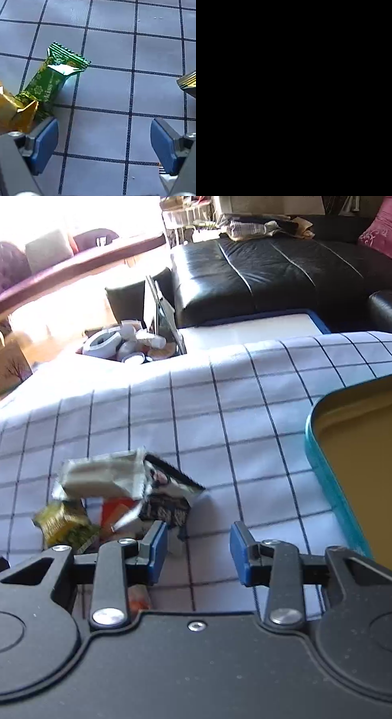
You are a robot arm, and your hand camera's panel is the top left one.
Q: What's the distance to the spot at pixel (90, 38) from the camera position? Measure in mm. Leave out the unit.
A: 219
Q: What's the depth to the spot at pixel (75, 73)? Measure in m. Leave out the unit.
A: 0.190
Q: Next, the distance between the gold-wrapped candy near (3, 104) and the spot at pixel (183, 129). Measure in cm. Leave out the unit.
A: 12.8
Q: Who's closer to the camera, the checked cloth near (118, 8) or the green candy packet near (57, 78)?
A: green candy packet
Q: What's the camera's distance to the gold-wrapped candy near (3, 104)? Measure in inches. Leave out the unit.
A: 6.7
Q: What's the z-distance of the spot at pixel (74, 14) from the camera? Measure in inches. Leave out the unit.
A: 9.0
